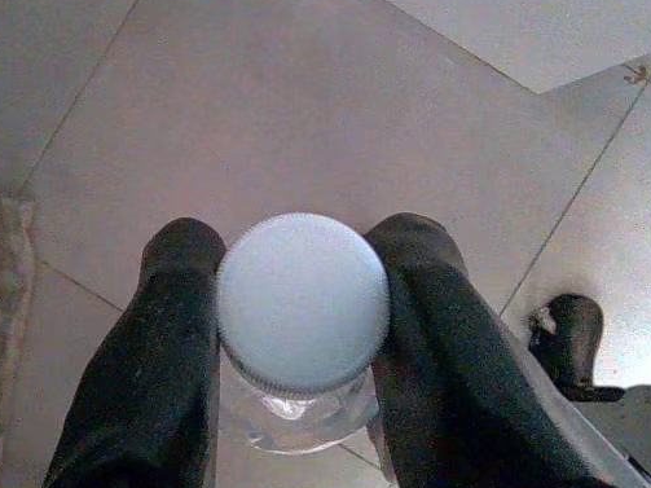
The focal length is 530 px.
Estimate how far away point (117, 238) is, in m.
0.674
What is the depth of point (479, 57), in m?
0.644
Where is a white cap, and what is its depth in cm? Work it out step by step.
Location: (300, 282)
Edges: (302, 214), (302, 392)
Span in pixels = 392 - 214 = 178 px
Physical span ≈ 2.7 cm
Depth = focal length · physical span / span in pixels = 530 · 2.7 / 178 = 8.0 cm
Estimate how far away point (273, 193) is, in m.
0.660
